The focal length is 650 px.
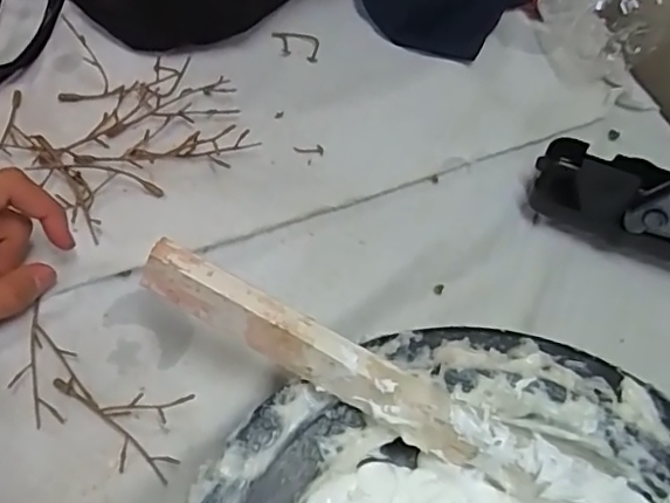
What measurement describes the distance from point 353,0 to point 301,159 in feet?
0.493

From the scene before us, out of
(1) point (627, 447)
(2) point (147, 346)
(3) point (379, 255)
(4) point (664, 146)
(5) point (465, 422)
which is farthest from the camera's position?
(4) point (664, 146)

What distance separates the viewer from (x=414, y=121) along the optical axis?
425mm

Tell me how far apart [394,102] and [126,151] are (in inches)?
6.93

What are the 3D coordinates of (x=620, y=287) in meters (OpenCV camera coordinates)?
(0.162, 0.020, 0.386)

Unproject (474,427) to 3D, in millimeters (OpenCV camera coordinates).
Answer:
(57, 73, 275)

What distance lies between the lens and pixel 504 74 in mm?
445

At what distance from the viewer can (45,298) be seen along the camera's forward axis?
0.349 meters

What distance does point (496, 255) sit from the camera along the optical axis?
0.392m

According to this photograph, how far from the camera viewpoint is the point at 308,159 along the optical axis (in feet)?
1.343

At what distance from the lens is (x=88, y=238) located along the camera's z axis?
14.64 inches

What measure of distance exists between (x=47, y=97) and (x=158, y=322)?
0.183m

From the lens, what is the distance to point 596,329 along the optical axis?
37.4 cm

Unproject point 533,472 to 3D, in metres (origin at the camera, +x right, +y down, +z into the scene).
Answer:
(0.082, 0.091, 0.277)

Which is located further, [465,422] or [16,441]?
[16,441]

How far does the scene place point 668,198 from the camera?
1.302ft

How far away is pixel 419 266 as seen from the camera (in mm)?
382

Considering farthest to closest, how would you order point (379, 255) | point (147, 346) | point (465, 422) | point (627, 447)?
point (379, 255) > point (147, 346) > point (627, 447) > point (465, 422)

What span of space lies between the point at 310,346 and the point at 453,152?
0.621 ft

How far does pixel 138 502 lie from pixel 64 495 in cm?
3.7

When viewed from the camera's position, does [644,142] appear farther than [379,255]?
Yes

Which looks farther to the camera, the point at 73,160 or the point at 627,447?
the point at 73,160

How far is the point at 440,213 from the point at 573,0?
0.592 ft
